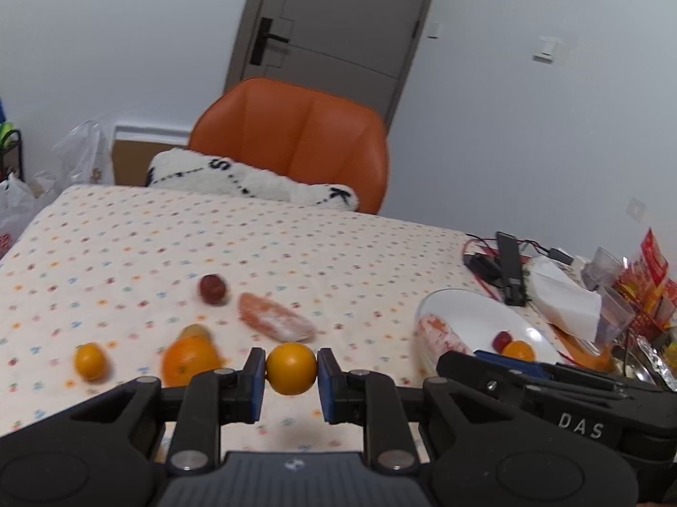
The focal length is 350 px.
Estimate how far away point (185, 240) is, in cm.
38.5
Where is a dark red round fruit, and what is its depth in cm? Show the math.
Position in the image: (213, 289)
Edges: (212, 274), (212, 305)
Apparent span = 305 − 274 = 31 px
Physical span ≈ 2.7 cm
Distance = focal length × physical span ÷ apparent span = 350 × 2.7 ÷ 31 = 30.5 cm
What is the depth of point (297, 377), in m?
0.14
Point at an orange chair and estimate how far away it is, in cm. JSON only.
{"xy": [293, 141], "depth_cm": 83.2}
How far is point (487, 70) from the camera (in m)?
1.08
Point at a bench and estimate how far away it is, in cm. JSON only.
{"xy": [117, 250], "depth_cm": 33.6}
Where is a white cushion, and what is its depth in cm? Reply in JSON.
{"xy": [250, 181], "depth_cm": 75.1}
